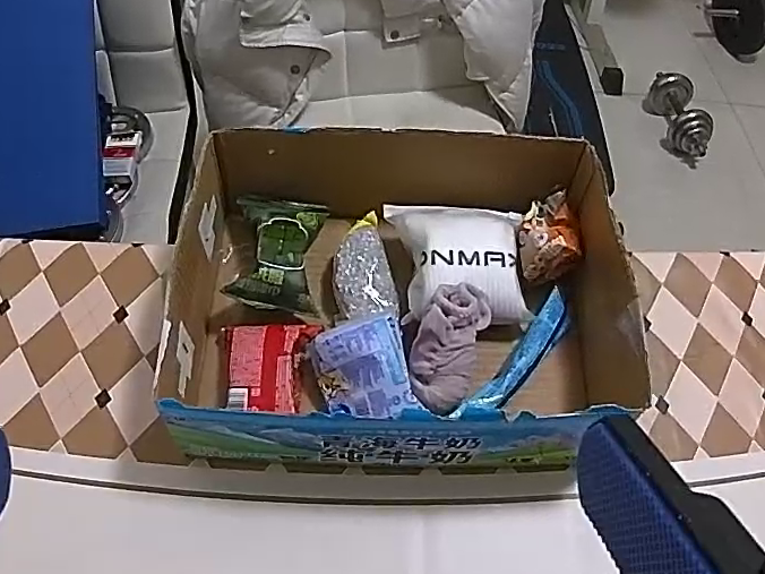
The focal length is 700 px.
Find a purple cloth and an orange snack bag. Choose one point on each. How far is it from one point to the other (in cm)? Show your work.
Purple cloth: at (445, 342), depth: about 48.9 cm
Orange snack bag: at (552, 234), depth: about 54.5 cm
Difference across the image: about 12.9 cm
Depth difference = 54.5 - 48.9 = 5.6 cm
Total distance = sqrt(difference across the image^2 + depth difference^2) = sqrt(12.9^2 + 5.6^2) = 14.1 cm
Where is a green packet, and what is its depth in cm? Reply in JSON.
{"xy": [281, 251], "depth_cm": 56.7}
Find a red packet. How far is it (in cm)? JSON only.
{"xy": [269, 365], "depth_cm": 51.7}
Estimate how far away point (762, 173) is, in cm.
162.0
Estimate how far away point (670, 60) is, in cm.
193.5
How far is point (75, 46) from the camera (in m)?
1.022
